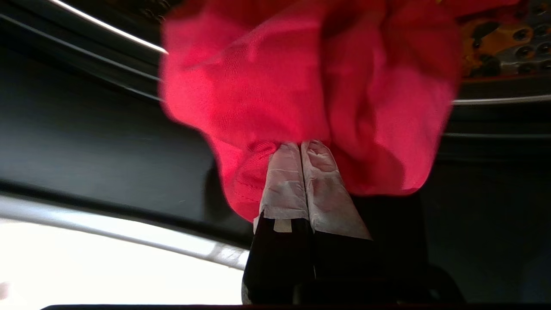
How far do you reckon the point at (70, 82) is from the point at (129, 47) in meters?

0.039

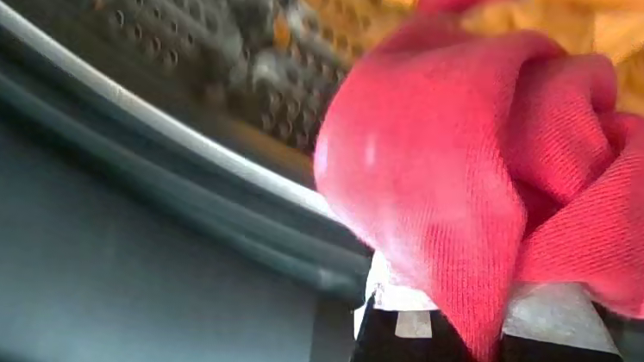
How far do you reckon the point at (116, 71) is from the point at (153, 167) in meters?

0.038

